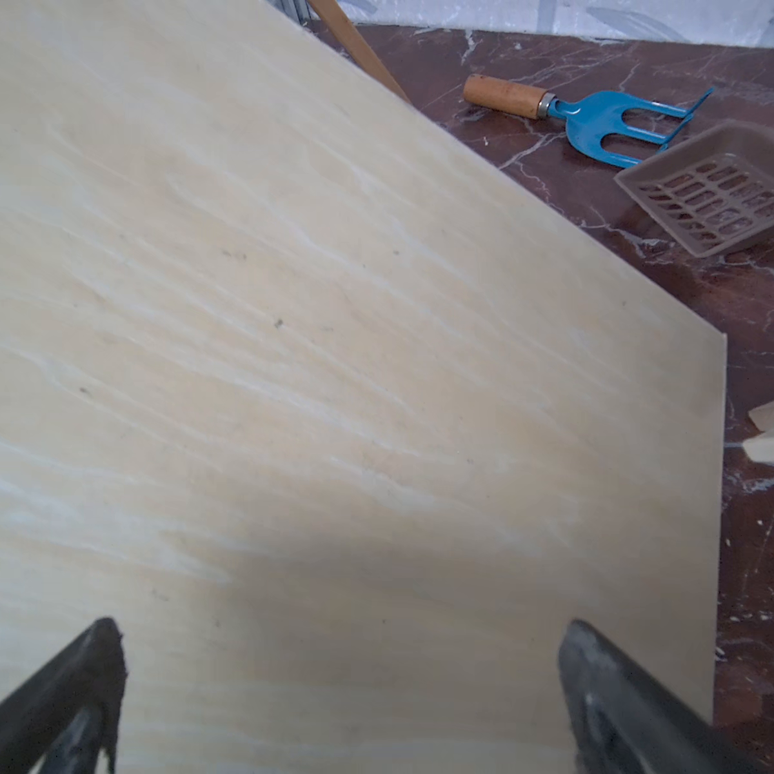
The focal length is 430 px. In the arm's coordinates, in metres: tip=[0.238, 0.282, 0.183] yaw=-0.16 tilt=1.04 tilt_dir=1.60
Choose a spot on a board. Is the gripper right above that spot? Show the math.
Board: pixel (177, 356)
Spot straight below the gripper: (405, 654)
Gap right in the image ≈ -0.057 m
Gap up in the image ≈ 0.080 m
Image right, in the arm's axes = (cos(yaw), sin(yaw)) = (cos(-0.16), sin(-0.16)) = (0.987, -0.159)
Image up, in the arm's axes = (-sin(yaw), cos(yaw)) = (0.159, 0.987)
Move = gap right × image right + gap up × image up = -0.057 × (0.987, -0.159) + 0.080 × (0.159, 0.987) = (-0.044, 0.088) m
Target = tip + move = (0.238, 0.282) + (-0.044, 0.088) = (0.194, 0.370) m
Length of the move = √((-0.044)² + 0.088²) = 0.098 m
Lined up (within 0.02 m)? 0.098 ≥ 0.02, so no
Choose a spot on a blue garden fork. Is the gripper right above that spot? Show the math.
Blue garden fork: pixel (593, 117)
Spot straight below the gripper: (405, 654)
Gap right in the image ≈ 0.175 m
Gap up in the image ≈ 0.376 m
Image right, in the arm's axes = (cos(yaw), sin(yaw)) = (cos(-0.16), sin(-0.16)) = (0.987, -0.159)
Image up, in the arm's axes = (-sin(yaw), cos(yaw)) = (0.159, 0.987)
Move = gap right × image right + gap up × image up = 0.175 × (0.987, -0.159) + 0.376 × (0.159, 0.987) = (0.233, 0.343) m
Target = tip + move = (0.238, 0.282) + (0.233, 0.343) = (0.471, 0.625) m
Length of the move = √(0.233² + 0.343²) = 0.415 m
Lined up (within 0.02 m)? 0.415 ≥ 0.02, so no
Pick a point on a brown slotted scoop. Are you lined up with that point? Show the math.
Brown slotted scoop: pixel (727, 189)
Spot straight below the gripper: (405, 654)
Gap right in the image ≈ 0.234 m
Gap up in the image ≈ 0.270 m
Image right, in the arm's axes = (cos(yaw), sin(yaw)) = (cos(-0.16), sin(-0.16)) = (0.987, -0.159)
Image up, in the arm's axes = (-sin(yaw), cos(yaw)) = (0.159, 0.987)
Move = gap right × image right + gap up × image up = 0.234 × (0.987, -0.159) + 0.270 × (0.159, 0.987) = (0.274, 0.229) m
Target = tip + move = (0.238, 0.282) + (0.274, 0.229) = (0.512, 0.511) m
Length of the move = √(0.274² + 0.229²) = 0.357 m
Lined up (within 0.02 m)? 0.357 ≥ 0.02, so no
